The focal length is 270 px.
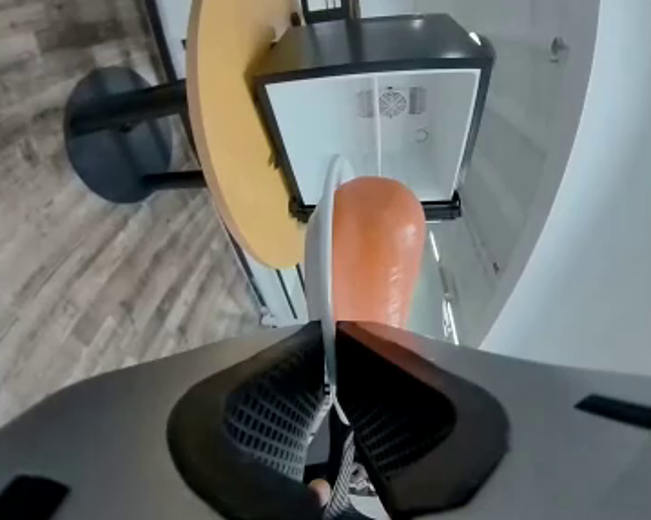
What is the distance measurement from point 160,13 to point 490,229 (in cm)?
393.5

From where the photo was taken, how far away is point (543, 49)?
1.72 metres

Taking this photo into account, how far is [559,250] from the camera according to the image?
1711 millimetres

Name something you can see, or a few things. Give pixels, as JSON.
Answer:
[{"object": "food", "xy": [372, 250]}]

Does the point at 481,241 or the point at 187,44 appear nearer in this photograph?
the point at 187,44

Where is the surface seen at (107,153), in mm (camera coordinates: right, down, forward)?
(-825, -355, 813)

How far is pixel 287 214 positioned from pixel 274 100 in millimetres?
337

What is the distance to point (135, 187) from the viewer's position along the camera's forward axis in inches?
38.55

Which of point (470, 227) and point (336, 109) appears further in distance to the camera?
point (470, 227)

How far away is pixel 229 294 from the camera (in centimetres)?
188.5

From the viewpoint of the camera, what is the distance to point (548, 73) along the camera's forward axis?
5.877ft

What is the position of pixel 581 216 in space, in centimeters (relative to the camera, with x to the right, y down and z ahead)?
(172.3, -19.0, 143.8)

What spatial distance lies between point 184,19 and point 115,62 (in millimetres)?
515

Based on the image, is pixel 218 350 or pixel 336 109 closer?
pixel 218 350

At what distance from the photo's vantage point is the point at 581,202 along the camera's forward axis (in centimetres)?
135.6

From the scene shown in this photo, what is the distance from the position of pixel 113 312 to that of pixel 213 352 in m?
1.18

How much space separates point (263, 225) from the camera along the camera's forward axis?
0.60 m

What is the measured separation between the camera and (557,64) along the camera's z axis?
1635mm
